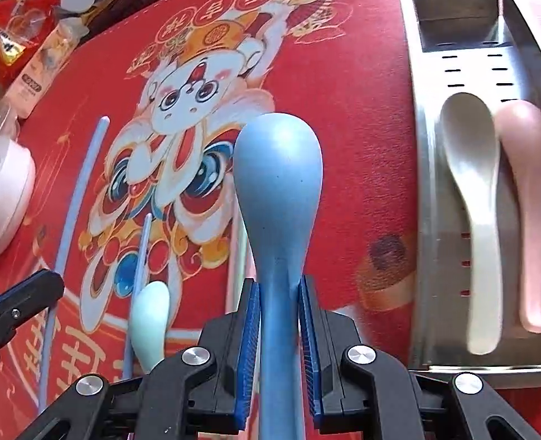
Question: How far into the scene is the spot at 287,124, counting from the camera? Give it in cm. Just the number.
Answer: 13.4

Question: What is the depth value of the spot at 93,10? Give it in cm. Just the number.
Answer: 69.3

Question: Which is the more faraway one, the spot at 407,109 or the spot at 169,8?
Answer: spot at 169,8

Question: Is the spot at 324,72 more distant from the camera than 18 centimeters? True or false?
Answer: true

Question: Need to know the nearer one: the spot at 105,85 or the spot at 534,234.
Answer: spot at 534,234

Question: Judging from the image, how far is the spot at 534,234 from the spot at 324,72? Give it in cm. Just the number.
Answer: 20.4

